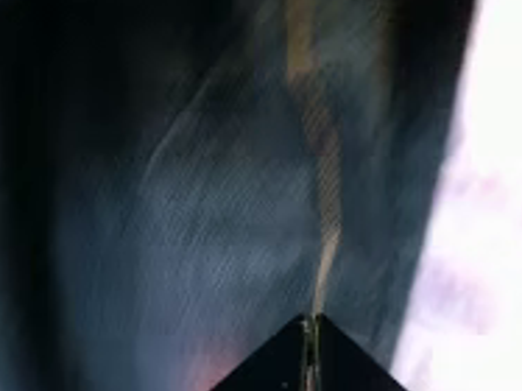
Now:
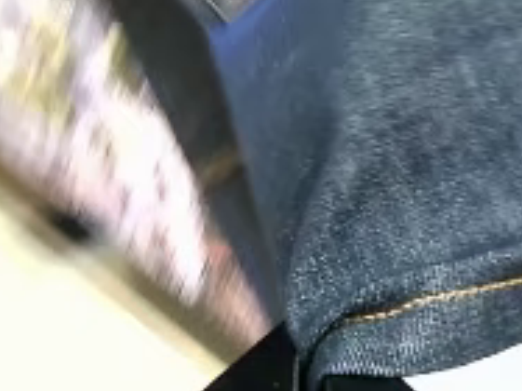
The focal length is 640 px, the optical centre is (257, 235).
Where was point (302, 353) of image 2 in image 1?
on the gripper
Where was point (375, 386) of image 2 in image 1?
on the gripper
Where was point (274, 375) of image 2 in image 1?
on the gripper
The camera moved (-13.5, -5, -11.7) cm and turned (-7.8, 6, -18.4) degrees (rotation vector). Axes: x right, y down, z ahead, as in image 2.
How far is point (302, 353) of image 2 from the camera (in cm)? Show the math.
In image 1: it moves with the camera, so can't triangulate
Depth ≈ 13.1 cm
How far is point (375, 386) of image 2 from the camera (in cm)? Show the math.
In image 1: it moves with the camera, so can't triangulate
Depth ≈ 12.1 cm
